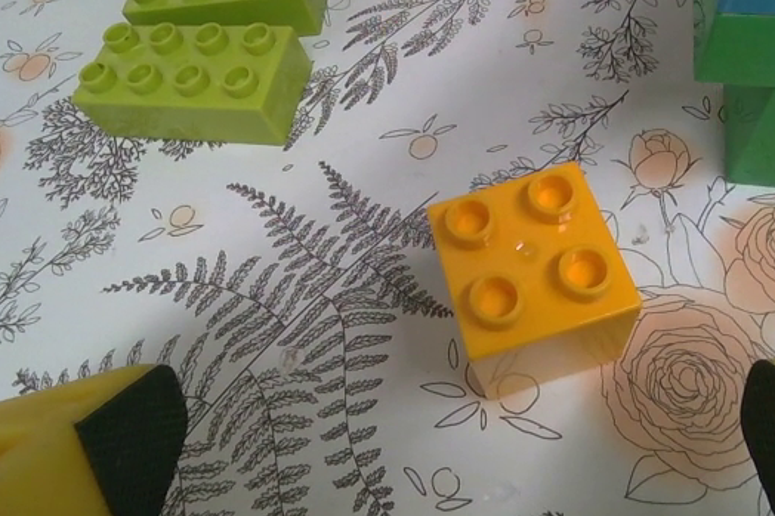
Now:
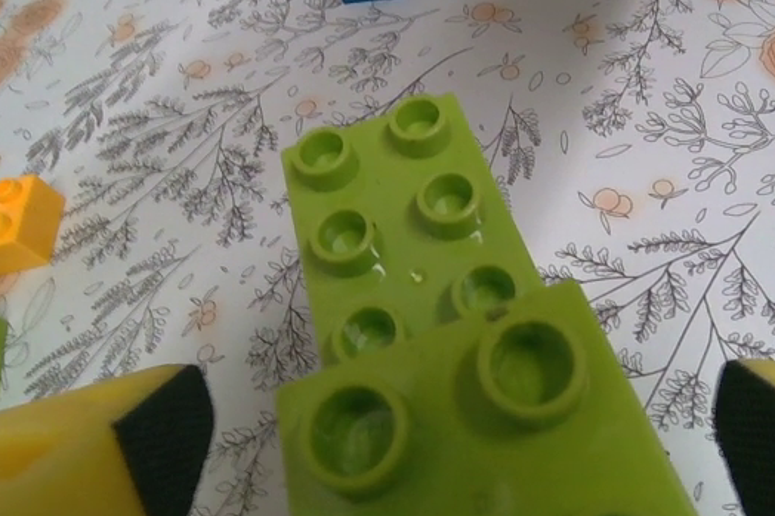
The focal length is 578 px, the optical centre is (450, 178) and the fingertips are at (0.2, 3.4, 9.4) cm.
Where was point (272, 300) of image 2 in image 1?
[609, 6]
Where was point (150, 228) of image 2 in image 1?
out of view
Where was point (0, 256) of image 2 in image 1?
out of view
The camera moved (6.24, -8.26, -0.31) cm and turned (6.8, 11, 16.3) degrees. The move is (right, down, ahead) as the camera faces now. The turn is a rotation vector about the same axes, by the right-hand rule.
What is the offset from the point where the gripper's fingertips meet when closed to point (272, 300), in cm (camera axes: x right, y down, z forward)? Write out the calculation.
Same point in image 1: (609, 6)
Lens distortion: small
Without the rotation = (609, 6) rotated by (-6.8, -11, -16.3) degrees = (451, 61)
Parallax in y = 61 - 300 = -239 px
Pixels from centre = 61 - 178 = -117 px
Depth = (focal length * move down - pixels from centre * move ahead) / parallax = (578 * (-8.26) - (-117) * (-0.31)) / (-239) = (-4774.28 - 36.27) / (-239) = -4810.55 / (-239) = 20.1 cm
Right of the camera = (x - centre x) * depth / focal length = (272 - 450) * 20.1 / 578 = -6.2 cm
Down from the camera = (y - centre y) * depth / focal length = (300 - 178) * 20.1 / 578 = 4.2 cm
From the fingertips = (right, down, depth) - fingertips = (-6.2, 4.2, 20.1) - (0.2, 3.4, 9.4) = (-6.4, 0.8, 10.7) cm
Is that point where the fingertips would close? no
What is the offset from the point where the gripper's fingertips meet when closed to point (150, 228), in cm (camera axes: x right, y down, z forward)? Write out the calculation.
Same point in image 1: out of view, so can't triangulate
Estimated depth ~ 22.5 cm
Right of the camera = (x - centre x) * depth / focal length = (150 - 450) * 22.5 / 578 = -11.7 cm
Down from the camera = (y - centre y) * depth / focal length = (228 - 178) * 22.5 / 578 = 1.9 cm
From the fingertips = (right, down, depth) - fingertips = (-11.7, 1.9, 22.5) - (0.2, 3.4, 9.4) = (-11.9, -1.5, 13.1) cm
Is that point where the fingertips would close? no
